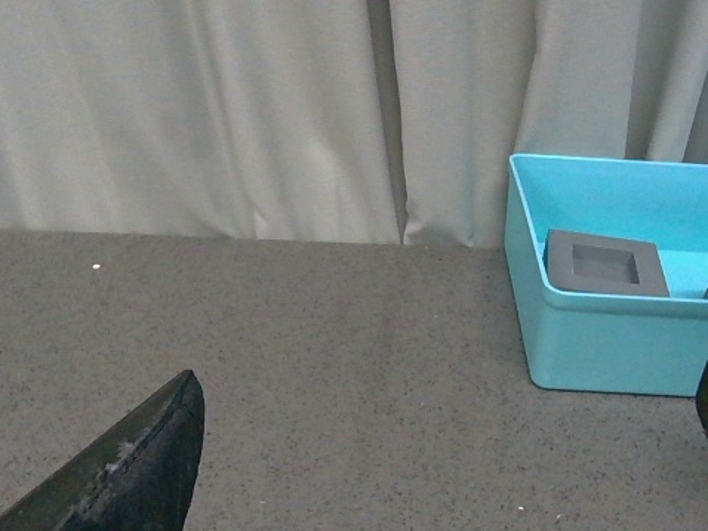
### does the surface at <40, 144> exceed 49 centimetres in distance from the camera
Yes.

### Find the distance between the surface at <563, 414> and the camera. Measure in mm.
437

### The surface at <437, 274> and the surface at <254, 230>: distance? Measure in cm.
20.6

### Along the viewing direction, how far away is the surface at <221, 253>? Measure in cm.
63.4

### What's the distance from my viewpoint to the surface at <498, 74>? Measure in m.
0.551

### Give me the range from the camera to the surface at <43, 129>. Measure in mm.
608

